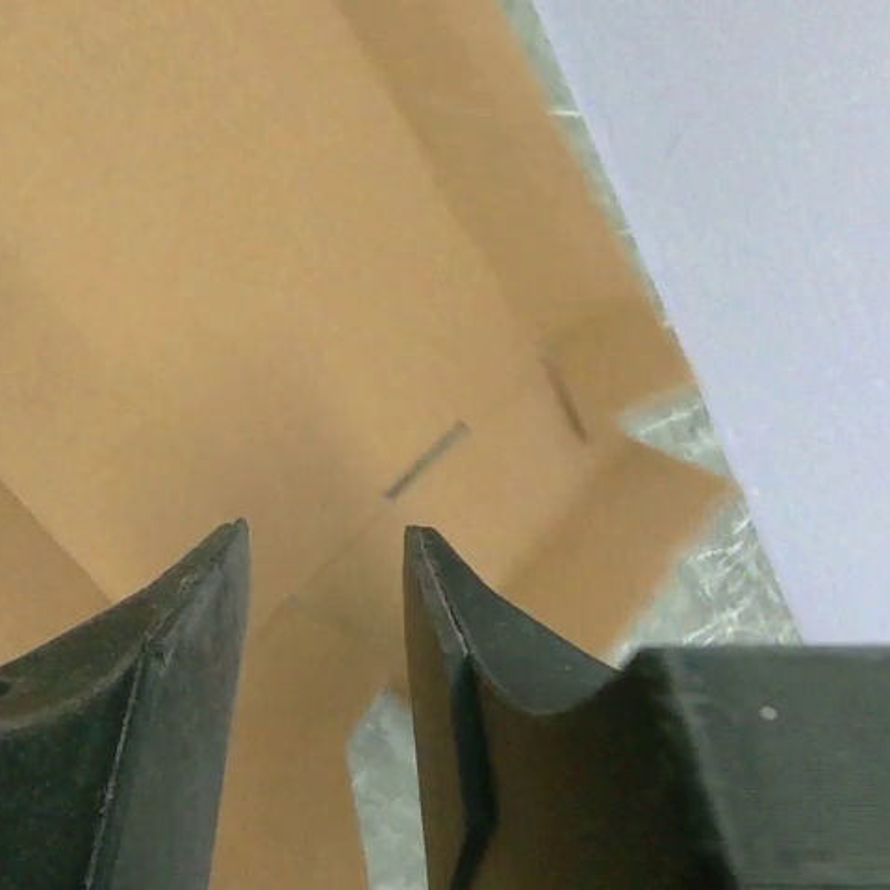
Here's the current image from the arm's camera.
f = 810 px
forward gripper travel left to the cardboard at <149, 269> = 18.5 cm
the cardboard at <149, 269> side-to-side offset from the fingertips = 8.1 cm to the left
